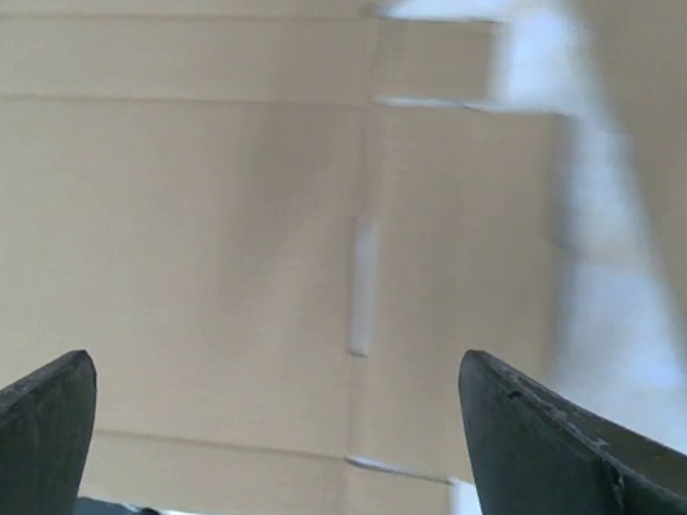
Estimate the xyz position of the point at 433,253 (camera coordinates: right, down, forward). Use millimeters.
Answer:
(30, -1, 233)

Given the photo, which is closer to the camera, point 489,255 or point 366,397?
point 489,255

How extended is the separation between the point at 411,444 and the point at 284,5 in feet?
0.544

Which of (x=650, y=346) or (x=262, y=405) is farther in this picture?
(x=262, y=405)

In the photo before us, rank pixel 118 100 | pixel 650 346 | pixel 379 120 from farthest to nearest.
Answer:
pixel 118 100 > pixel 379 120 > pixel 650 346

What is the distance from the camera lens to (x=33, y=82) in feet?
0.890

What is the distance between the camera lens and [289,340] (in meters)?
0.260

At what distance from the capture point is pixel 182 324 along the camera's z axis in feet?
0.907

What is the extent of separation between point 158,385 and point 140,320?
31mm

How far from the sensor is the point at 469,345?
231 mm

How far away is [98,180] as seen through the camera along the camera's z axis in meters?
0.272

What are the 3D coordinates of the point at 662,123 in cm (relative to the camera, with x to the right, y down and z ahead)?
(9.2, -3.9, 20.0)

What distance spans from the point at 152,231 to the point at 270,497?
11.9cm

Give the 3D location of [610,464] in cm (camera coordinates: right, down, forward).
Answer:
(3.4, 2.6, 8.7)

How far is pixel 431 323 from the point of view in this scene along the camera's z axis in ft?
0.774

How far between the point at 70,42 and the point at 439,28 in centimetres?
15.1

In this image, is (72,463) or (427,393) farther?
(427,393)

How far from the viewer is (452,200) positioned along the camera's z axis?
0.228 meters

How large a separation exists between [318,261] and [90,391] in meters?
0.124

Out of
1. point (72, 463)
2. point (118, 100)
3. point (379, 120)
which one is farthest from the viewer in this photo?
point (118, 100)

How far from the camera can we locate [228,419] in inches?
10.84

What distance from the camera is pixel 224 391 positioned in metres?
0.275

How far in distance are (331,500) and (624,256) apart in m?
0.140
